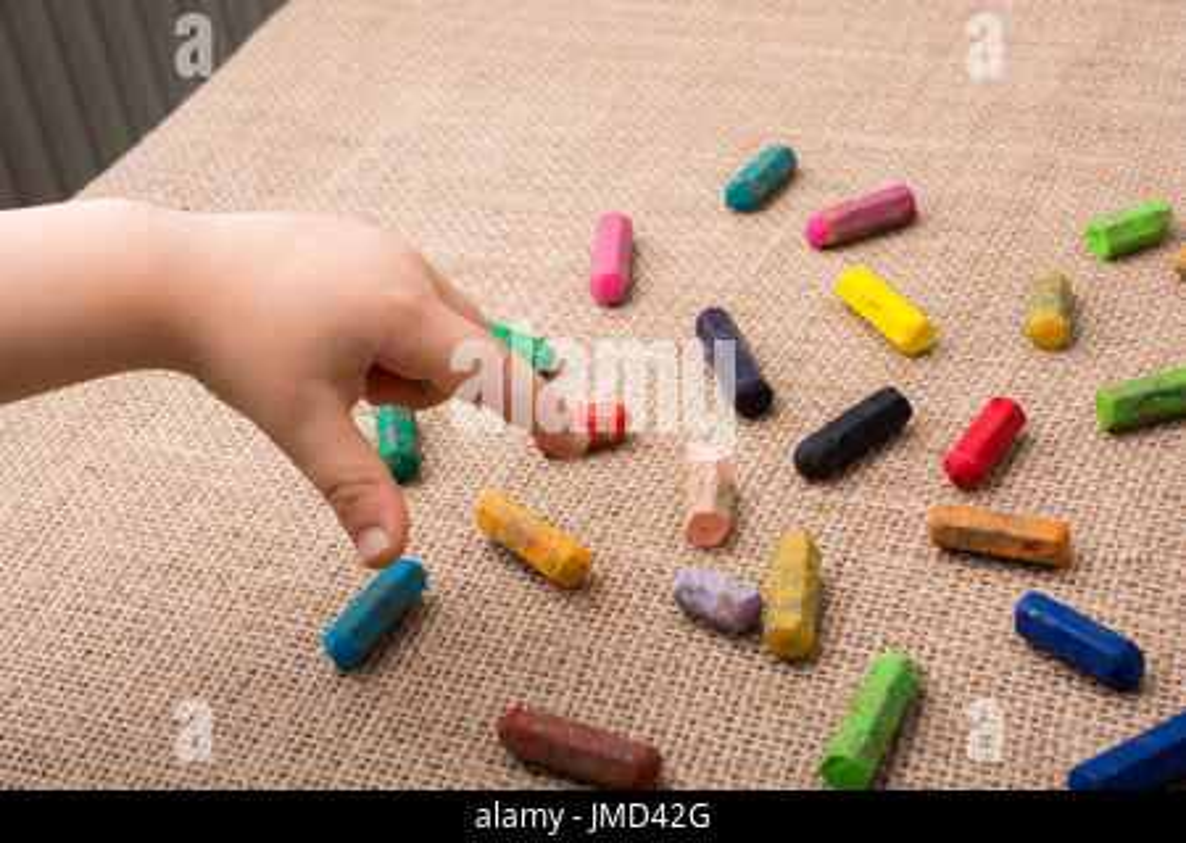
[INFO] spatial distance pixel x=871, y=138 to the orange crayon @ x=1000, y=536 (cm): 18.7
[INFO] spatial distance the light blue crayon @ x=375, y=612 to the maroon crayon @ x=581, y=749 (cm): 6.3
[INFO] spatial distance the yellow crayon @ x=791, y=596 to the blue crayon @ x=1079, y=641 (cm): 6.4
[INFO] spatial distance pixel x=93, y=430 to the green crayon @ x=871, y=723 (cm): 23.1
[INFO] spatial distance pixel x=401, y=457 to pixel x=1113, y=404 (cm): 17.7
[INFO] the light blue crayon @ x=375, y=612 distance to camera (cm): 45.1
